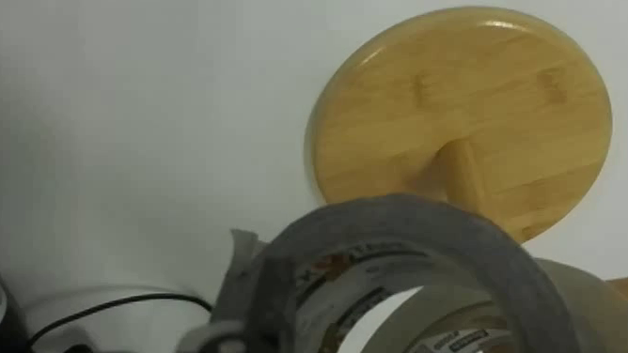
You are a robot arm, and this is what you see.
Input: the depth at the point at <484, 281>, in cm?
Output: I'd estimate 15.1 cm.
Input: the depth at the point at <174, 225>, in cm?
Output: I'd estimate 41.5 cm.
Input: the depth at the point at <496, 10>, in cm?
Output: I'd estimate 33.1 cm.
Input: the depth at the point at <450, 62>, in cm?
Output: I'd estimate 33.8 cm.
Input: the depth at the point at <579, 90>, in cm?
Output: I'd estimate 34.6 cm.
